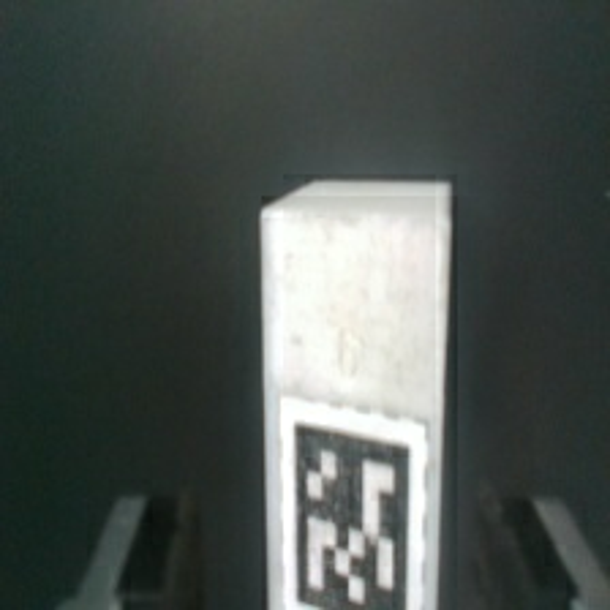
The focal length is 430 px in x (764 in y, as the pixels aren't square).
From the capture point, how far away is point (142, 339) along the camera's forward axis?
121 millimetres

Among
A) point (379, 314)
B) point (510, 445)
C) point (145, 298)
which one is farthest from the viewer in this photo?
point (145, 298)

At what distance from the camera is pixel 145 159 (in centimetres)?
11.3

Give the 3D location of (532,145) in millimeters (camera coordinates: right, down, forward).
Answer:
(44, -17, 85)

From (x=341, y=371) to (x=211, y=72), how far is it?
58mm

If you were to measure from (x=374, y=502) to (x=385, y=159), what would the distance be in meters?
0.043

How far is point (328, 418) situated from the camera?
2.89 inches

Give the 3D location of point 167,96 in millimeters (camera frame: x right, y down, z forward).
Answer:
(-36, -29, 109)

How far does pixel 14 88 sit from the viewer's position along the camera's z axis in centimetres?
12.4

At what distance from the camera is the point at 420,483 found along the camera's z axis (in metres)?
0.070

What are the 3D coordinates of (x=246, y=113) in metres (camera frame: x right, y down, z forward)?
(-0.015, -0.025, 0.103)

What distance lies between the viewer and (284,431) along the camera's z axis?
76 mm

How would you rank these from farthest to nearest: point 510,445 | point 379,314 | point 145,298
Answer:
1. point 145,298
2. point 510,445
3. point 379,314

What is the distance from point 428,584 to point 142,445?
8.7cm

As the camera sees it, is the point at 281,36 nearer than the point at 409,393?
No

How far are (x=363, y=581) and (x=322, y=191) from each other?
42mm

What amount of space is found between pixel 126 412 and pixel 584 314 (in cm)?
11.7

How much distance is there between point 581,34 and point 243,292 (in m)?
0.078

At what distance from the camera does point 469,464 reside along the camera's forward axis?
0.097 meters

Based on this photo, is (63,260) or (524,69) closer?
(524,69)

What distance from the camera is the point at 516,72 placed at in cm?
8.5

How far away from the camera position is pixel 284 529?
0.079m

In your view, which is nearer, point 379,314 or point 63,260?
point 379,314
